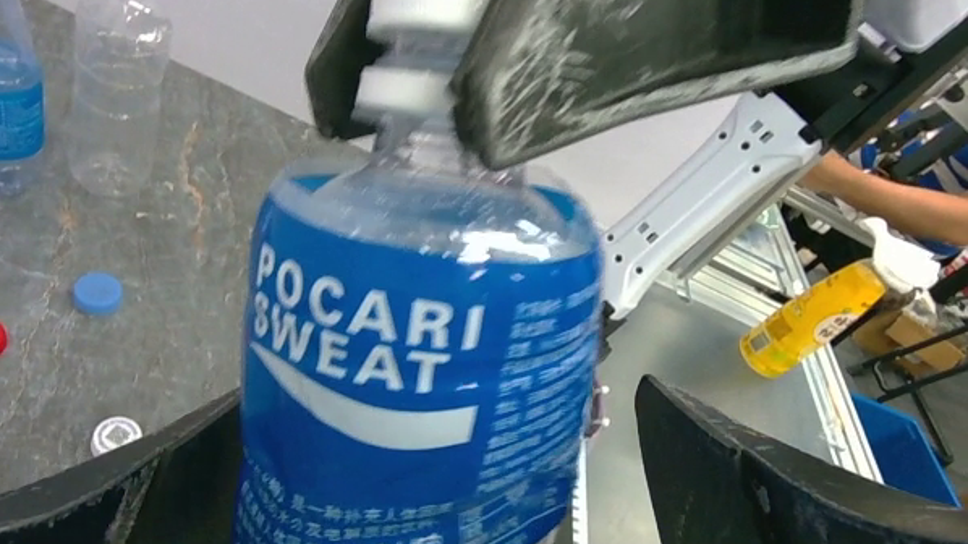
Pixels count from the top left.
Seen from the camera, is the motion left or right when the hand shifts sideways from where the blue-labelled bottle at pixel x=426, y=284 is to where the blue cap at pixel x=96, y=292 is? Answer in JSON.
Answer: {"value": "left"}
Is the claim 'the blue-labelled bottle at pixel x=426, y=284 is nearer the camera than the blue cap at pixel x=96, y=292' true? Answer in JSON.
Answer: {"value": "yes"}
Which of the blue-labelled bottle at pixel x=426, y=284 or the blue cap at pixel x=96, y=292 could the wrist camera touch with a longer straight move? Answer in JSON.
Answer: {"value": "the blue cap"}
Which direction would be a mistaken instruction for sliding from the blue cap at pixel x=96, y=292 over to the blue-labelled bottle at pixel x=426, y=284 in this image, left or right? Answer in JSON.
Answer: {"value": "left"}
